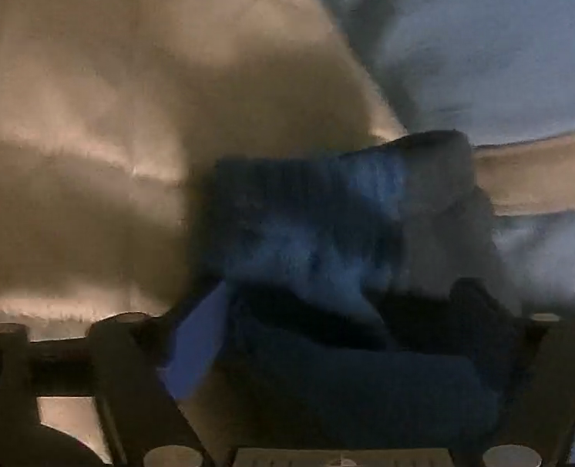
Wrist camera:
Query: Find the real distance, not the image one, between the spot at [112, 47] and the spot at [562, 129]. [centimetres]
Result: It's about 17.9 centimetres.
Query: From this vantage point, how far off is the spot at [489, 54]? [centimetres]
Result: I'd estimate 20.5 centimetres.
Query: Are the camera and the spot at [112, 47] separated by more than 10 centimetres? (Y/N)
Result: Y.
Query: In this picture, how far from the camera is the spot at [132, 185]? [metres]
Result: I'd say 0.156 metres.
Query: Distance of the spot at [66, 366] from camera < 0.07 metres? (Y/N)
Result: N.
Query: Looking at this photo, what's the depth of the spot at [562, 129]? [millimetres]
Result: Around 218 millimetres.
